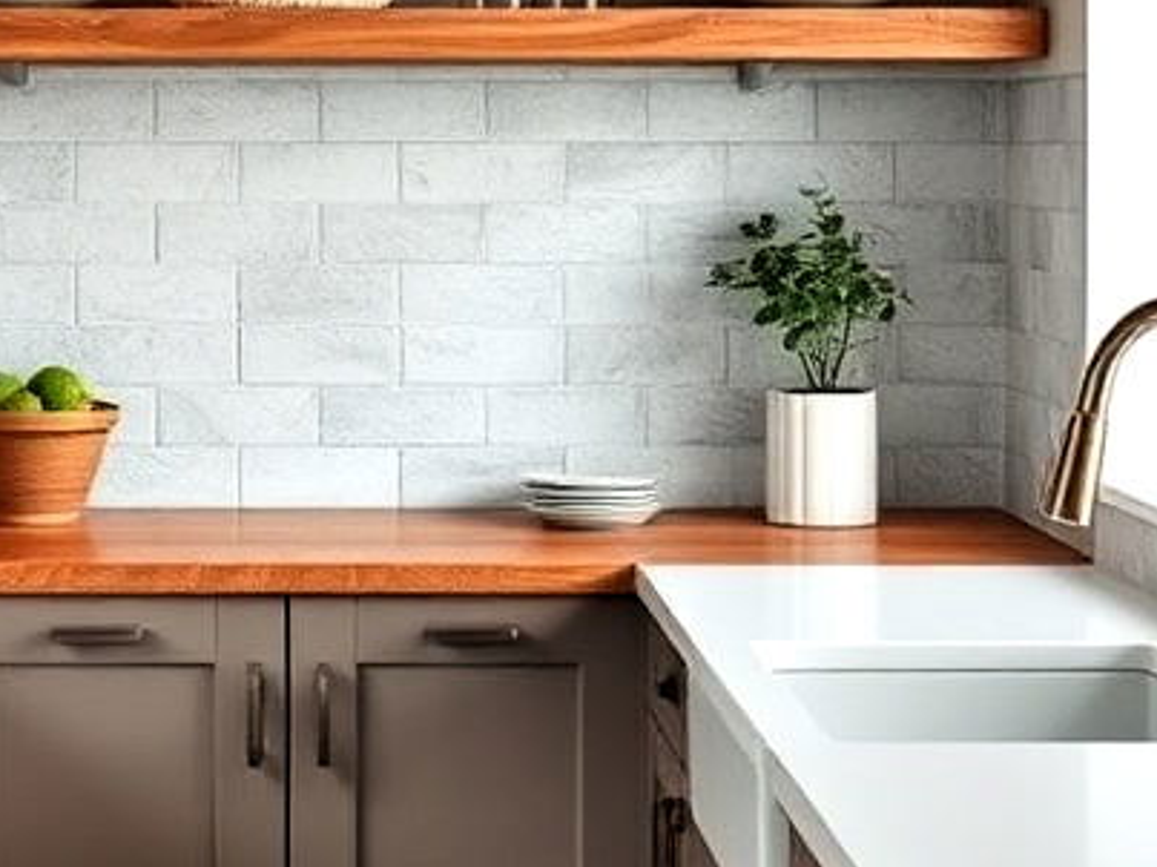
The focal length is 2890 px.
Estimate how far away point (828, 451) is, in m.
4.266
